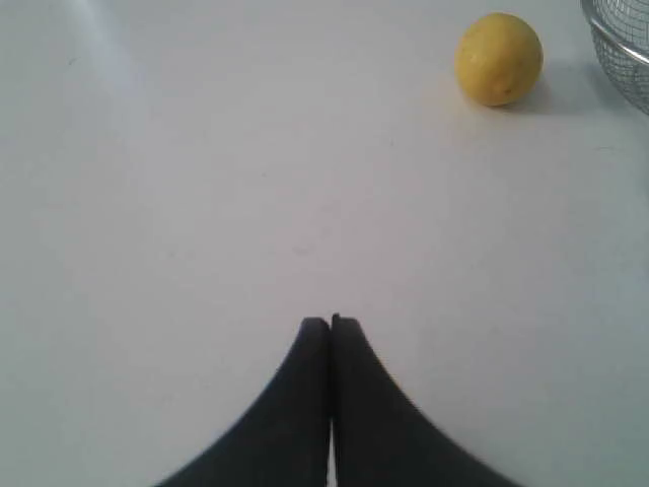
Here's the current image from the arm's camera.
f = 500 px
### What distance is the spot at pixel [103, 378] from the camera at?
around 22.9 centimetres

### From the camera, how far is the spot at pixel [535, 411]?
around 20.8 centimetres

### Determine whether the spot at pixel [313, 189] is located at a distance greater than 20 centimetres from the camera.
yes

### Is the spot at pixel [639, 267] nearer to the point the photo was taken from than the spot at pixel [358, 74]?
yes

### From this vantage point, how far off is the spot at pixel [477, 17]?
around 44.0 centimetres

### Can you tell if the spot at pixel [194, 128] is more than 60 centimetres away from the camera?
no

